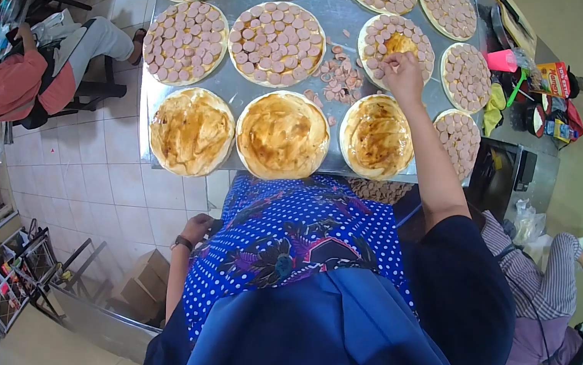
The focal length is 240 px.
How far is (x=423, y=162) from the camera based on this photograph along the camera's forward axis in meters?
0.370

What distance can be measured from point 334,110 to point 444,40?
40.0cm

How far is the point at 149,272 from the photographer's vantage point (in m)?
1.293

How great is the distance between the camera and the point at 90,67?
0.911 meters

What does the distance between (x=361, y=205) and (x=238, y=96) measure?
0.351 meters

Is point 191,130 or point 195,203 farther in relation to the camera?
point 195,203

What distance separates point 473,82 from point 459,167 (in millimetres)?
243

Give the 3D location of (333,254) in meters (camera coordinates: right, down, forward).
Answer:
(0.034, 0.059, 0.183)

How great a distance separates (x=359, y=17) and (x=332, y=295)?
0.554 metres

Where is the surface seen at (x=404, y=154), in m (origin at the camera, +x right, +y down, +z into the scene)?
(0.269, -0.066, 0.513)

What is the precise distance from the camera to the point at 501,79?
0.517 meters

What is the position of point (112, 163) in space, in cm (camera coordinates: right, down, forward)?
(-121.7, -12.4, 125.3)

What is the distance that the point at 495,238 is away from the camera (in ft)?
1.933

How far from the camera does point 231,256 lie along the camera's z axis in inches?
8.46

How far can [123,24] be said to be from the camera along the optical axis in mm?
969

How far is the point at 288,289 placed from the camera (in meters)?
0.195

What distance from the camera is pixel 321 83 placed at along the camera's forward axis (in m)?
0.474

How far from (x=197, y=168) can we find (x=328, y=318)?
0.433 metres

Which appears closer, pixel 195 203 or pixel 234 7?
pixel 234 7

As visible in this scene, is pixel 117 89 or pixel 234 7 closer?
pixel 234 7

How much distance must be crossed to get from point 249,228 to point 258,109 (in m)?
0.304
